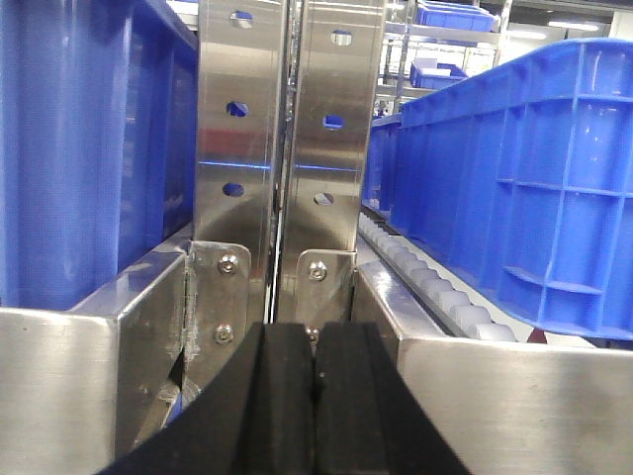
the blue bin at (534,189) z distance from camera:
27.7 centimetres
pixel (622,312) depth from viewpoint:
26.5 centimetres
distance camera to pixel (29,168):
22.6 centimetres
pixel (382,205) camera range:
66.3 centimetres
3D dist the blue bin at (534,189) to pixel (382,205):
38.7 centimetres
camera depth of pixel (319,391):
8.3 centimetres
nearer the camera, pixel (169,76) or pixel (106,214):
Pixel (106,214)
